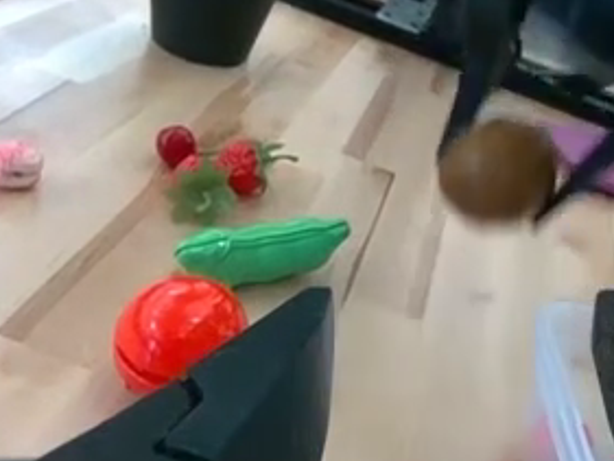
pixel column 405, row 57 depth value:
0.735 m.
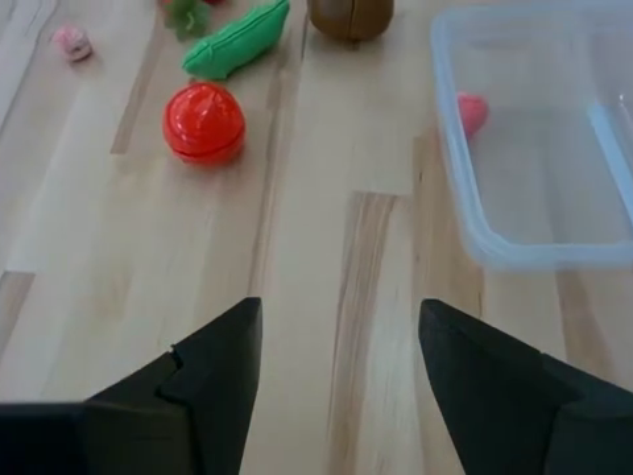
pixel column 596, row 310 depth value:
0.278 m.
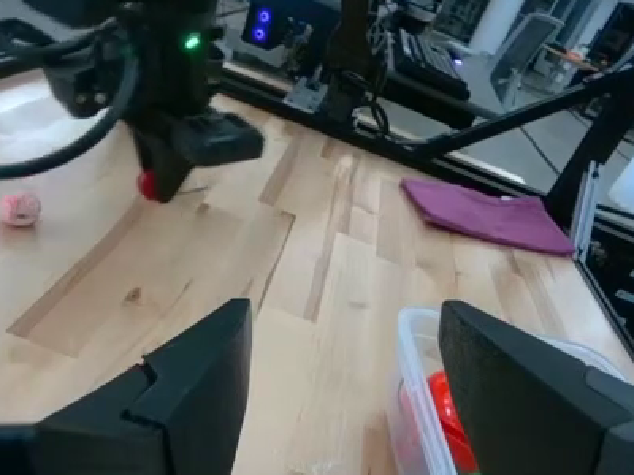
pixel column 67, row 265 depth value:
0.349 m.
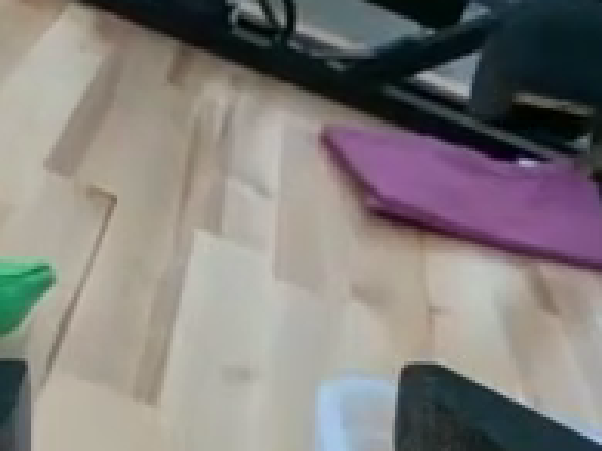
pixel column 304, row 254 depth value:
0.552 m.
